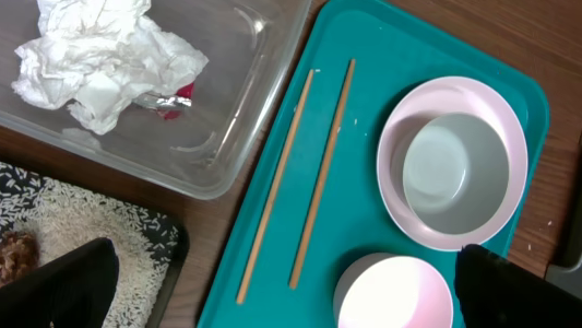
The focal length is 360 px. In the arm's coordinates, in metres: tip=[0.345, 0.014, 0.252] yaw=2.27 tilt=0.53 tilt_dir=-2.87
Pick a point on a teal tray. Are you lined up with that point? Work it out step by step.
Teal tray: at (407, 54)
Where the gripper would land: (229, 179)
Gap right in the image ≈ 0.197 m
Gap up in the image ≈ 0.127 m
Image right, in the arm's axes = (cos(yaw), sin(yaw)) = (cos(2.27), sin(2.27)) = (-0.644, 0.765)
Image up, in the arm's axes = (-sin(yaw), cos(yaw)) = (-0.765, -0.644)
Move = gap right · image right + gap up · image up = 0.197 · (-0.644, 0.765) + 0.127 · (-0.765, -0.644) = (-0.224, 0.069) m
Target = tip + move = (0.345, 0.014) + (-0.224, 0.069) = (0.121, 0.083) m
Length of the move = √((-0.224)² + 0.069²) = 0.234 m
Lined up (within 0.02 m)? 0.234 ≥ 0.02, so no
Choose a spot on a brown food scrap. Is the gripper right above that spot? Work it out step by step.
Brown food scrap: at (16, 255)
Where the gripper would land: (229, 179)
Gap right in the image ≈ -0.169 m
Gap up in the image ≈ -0.064 m
Image right, in the arm's axes = (cos(yaw), sin(yaw)) = (cos(2.27), sin(2.27)) = (-0.644, 0.765)
Image up, in the arm's axes = (-sin(yaw), cos(yaw)) = (-0.765, -0.644)
Move = gap right · image right + gap up · image up = -0.169 · (-0.644, 0.765) + (-0.064) · (-0.765, -0.644) = (0.158, -0.088) m
Target = tip + move = (0.345, 0.014) + (0.158, -0.088) = (0.503, -0.074) m
Length of the move = √(0.158² + (-0.088)²) = 0.181 m
Lined up (within 0.02 m)? 0.181 ≥ 0.02, so no
